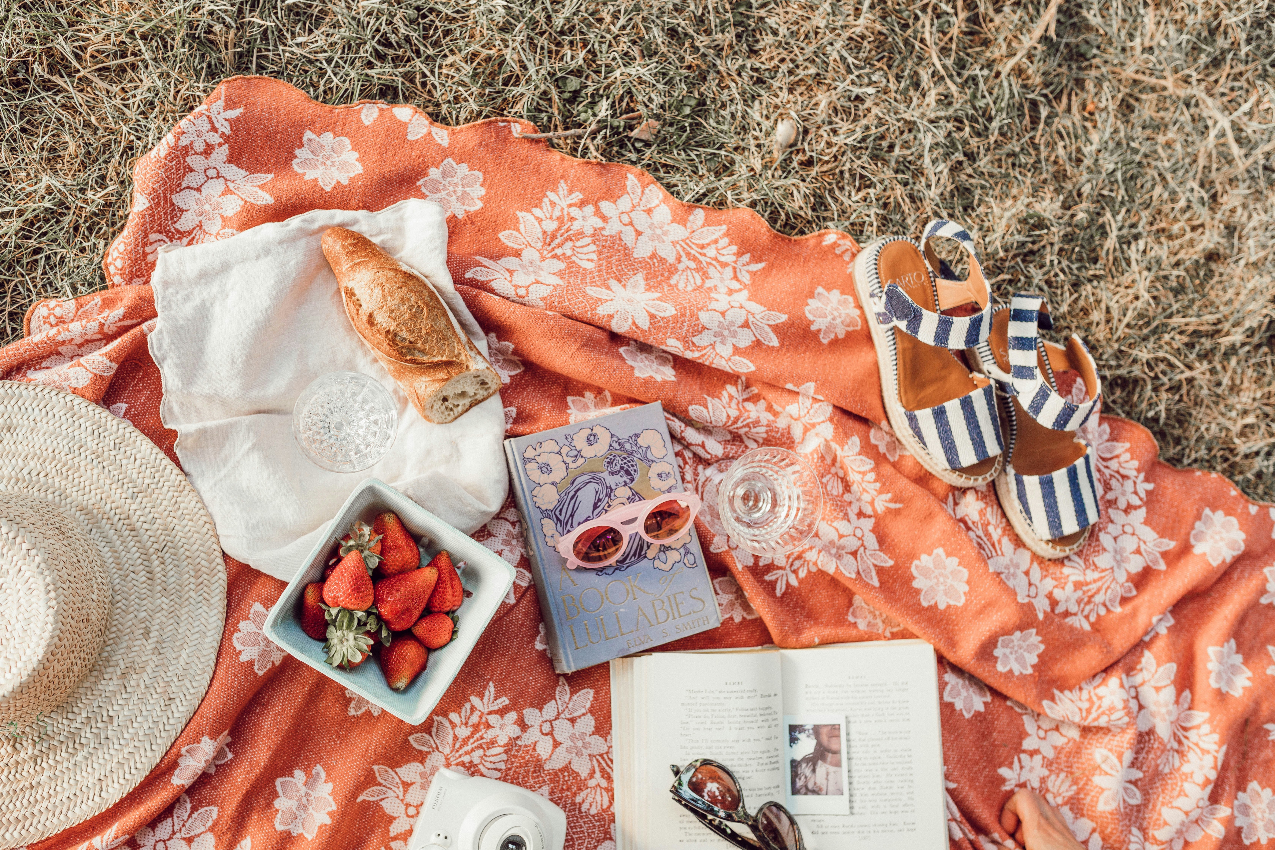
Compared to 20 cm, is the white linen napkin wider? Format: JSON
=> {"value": true}
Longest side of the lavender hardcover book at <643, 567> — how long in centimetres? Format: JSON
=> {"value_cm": 22.0}
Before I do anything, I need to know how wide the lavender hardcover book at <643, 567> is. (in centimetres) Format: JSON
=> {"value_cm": 15.2}
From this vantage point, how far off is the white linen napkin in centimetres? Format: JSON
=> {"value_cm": 84.8}
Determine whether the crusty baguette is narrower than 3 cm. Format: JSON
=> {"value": false}
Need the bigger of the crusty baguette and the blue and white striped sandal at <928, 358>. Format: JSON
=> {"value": "blue and white striped sandal"}
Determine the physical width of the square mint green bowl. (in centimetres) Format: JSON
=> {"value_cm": 16.1}
